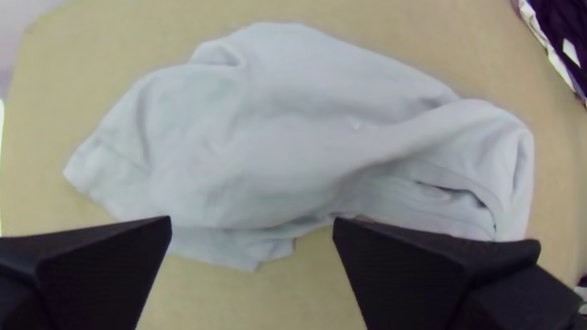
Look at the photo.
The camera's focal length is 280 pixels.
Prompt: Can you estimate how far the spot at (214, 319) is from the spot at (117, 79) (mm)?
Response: Straight line: 281 millimetres.

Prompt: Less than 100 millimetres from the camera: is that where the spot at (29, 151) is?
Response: No

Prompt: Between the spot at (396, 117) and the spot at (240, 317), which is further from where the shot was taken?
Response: It's the spot at (396, 117).

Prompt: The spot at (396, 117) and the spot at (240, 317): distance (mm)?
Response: roughly 250 millimetres

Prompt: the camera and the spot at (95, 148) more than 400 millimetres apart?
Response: No

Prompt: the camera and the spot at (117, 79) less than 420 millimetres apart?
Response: Yes

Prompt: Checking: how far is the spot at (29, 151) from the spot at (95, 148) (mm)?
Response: roughly 123 millimetres

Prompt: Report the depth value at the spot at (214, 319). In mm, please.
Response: Approximately 230 millimetres.

